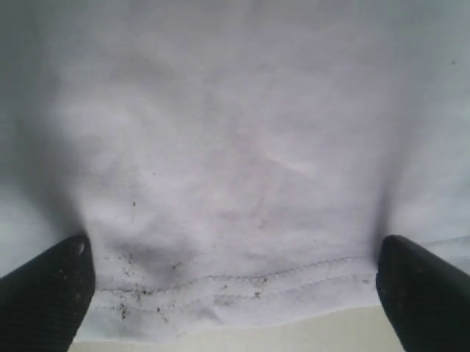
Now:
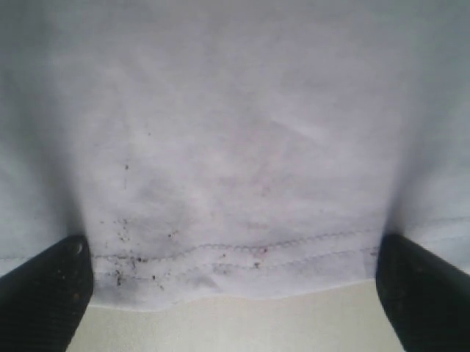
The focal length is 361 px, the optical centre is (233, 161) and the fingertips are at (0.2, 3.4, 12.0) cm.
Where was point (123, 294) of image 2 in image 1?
[127, 327]
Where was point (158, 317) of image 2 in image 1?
[162, 349]
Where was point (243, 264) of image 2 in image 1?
[245, 294]
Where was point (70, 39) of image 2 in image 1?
[79, 90]
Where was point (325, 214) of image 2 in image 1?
[319, 243]
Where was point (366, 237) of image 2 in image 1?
[357, 263]
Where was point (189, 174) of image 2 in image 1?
[192, 209]
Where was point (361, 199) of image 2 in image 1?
[350, 228]
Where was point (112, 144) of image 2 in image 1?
[120, 183]
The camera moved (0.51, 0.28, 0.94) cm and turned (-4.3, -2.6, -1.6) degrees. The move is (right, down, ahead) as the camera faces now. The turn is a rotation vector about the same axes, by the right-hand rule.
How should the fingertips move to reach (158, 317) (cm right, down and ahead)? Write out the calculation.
Same point in image 1: (162, 349)
Lens distortion: small
With the camera's turn undone = (162, 349) rotated by (4.3, 2.6, 1.6) degrees = (176, 313)
Disparity in x = 176 − 158 = 18 px
Pixels from centre = 176 − 233 = -57 px
Depth = (focal length × move right − pixels from centre × move ahead) ÷ disparity = (361 × 0.51 − (-57) × 0.94) ÷ 18 = (184.11 − (-53.58)) ÷ 18 = 237.69 ÷ 18 = 13.2 cm
Right of the camera = (x − centre x) × depth ÷ focal length = (158 − 233) × 13.2 ÷ 361 = -2.7 cm
Down from the camera = (y − centre y) × depth ÷ focal length = (317 − 161) × 13.2 ÷ 361 = 5.7 cm
Offset = (right, down, depth) − fingertips = (-2.7, 5.7, 13.2) − (0.2, 3.4, 12.0) = (-2.9, 2.3, 1.2) cm
Would the fingertips close on that exact spot? no
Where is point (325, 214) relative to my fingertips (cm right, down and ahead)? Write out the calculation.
Same point in image 1: (319, 243)
Lens distortion: small
With the camera's turn undone = (319, 243) rotated by (4.3, 2.6, 1.6) degrees = (333, 218)
Disparity in x = 333 − 325 = 8 px, too small to triangulate
Depth by eye ≈ 11.7 cm
Right of the camera = (x − centre x) × depth ÷ focal length = (325 − 233) × 11.7 ÷ 361 = 3.0 cm
Down from the camera = (y − centre y) × depth ÷ focal length = (214 − 161) × 11.7 ÷ 361 = 1.7 cm
Offset = (right, down, depth) − fingertips = (3.0, 1.7, 11.7) − (0.2, 3.4, 12.0) = (2.8, -1.7, -0.3) cm
Would the fingertips close on that exact spot? maybe
